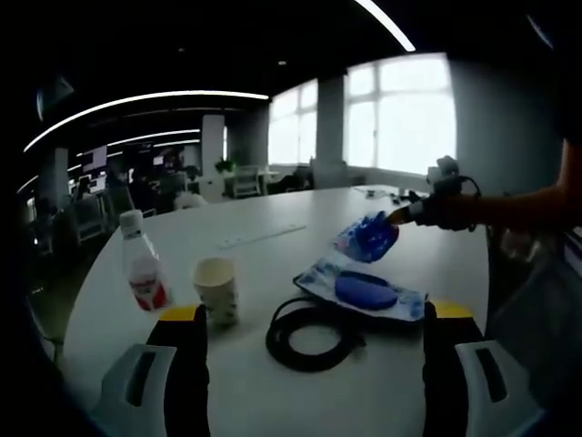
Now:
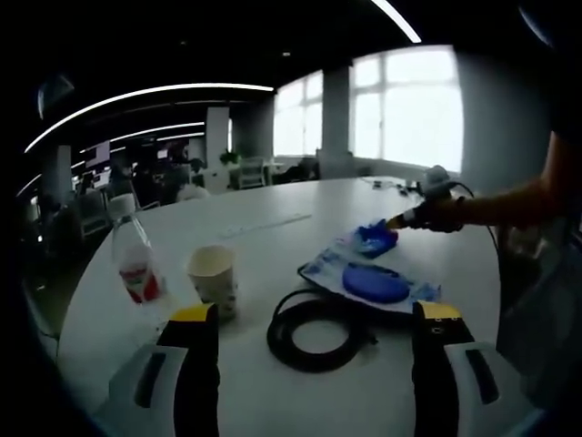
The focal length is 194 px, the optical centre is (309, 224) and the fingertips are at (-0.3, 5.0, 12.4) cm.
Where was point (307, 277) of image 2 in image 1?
[302, 286]
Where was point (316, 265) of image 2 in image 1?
[311, 275]
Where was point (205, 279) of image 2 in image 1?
[210, 289]
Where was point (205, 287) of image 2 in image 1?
[209, 296]
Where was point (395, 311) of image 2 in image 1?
[384, 317]
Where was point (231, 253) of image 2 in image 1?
[231, 265]
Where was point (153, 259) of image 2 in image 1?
[161, 271]
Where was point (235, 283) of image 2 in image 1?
[236, 292]
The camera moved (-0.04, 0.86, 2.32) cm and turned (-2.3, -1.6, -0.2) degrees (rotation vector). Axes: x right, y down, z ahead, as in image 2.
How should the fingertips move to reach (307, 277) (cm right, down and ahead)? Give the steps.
In image 1: (302, 286)
Lens distortion: small
Without the rotation = (302, 286) rotated by (2.3, 1.6, 0.2) degrees = (307, 277)
Disparity in x = 307 - 307 = 0 px, too small to triangulate
Estimated depth: about 27.8 cm
Right of the camera: about -0.4 cm
Down from the camera: about 7.9 cm
From the fingertips = (right, down, depth) - fingertips = (-0.4, 7.9, 27.8) - (-0.3, 5.0, 12.4) = (-0.1, 2.9, 15.4) cm
Between the fingers? no
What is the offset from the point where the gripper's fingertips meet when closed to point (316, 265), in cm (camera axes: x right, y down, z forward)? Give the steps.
In image 1: (311, 275)
Lens distortion: small
Without the rotation = (311, 275) rotated by (2.3, 1.6, 0.2) degrees = (316, 267)
Disparity in y = 267 - 265 = 2 px, too small to triangulate
Estimated depth: about 30.5 cm
Right of the camera: about 1.1 cm
Down from the camera: about 6.6 cm
From the fingertips = (right, down, depth) - fingertips = (1.1, 6.6, 30.5) - (-0.3, 5.0, 12.4) = (1.4, 1.6, 18.1) cm
Between the fingers? no
